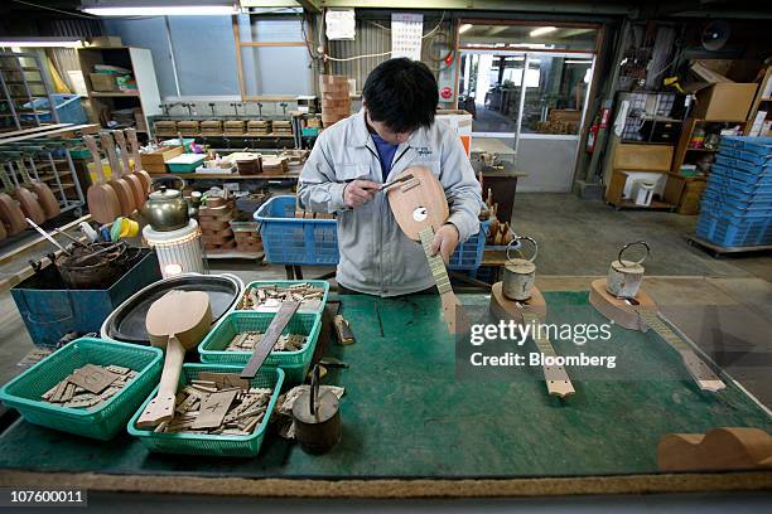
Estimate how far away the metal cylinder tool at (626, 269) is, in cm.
145.6
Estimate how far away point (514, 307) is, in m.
1.507
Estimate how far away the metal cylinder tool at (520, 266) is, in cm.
147.9
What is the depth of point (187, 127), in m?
6.227
